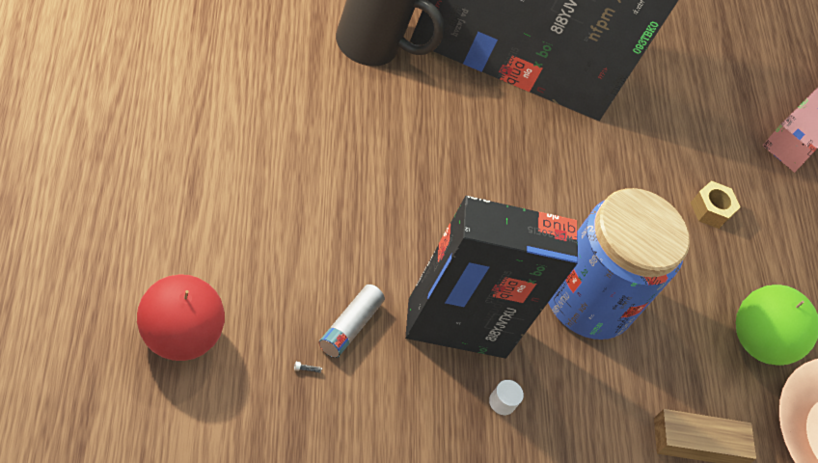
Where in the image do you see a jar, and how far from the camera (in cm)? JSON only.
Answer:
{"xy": [621, 262], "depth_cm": 96.6}

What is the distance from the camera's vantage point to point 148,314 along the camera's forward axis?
0.900 metres

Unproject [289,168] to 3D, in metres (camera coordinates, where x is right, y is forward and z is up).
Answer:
(-0.109, 1.072, 0.058)

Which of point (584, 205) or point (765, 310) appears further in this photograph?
point (584, 205)

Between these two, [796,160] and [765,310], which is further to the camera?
[796,160]

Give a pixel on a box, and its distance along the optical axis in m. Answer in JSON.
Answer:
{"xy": [491, 277], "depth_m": 0.918}

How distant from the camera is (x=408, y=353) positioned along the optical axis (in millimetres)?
1001

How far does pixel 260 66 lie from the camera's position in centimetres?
112.8

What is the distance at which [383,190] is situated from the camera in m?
1.087

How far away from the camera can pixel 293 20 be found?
1.171 metres

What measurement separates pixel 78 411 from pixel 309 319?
203 mm

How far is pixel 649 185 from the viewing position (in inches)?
46.50

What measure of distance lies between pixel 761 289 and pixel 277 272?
0.443m

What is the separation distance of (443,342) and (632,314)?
16.8 centimetres

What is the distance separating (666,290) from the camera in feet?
3.655

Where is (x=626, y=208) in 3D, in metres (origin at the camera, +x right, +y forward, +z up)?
(0.183, 0.988, 0.019)

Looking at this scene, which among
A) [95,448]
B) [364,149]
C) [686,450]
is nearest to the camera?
[95,448]

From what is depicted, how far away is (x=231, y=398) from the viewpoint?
0.935 m

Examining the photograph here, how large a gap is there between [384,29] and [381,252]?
0.224 metres
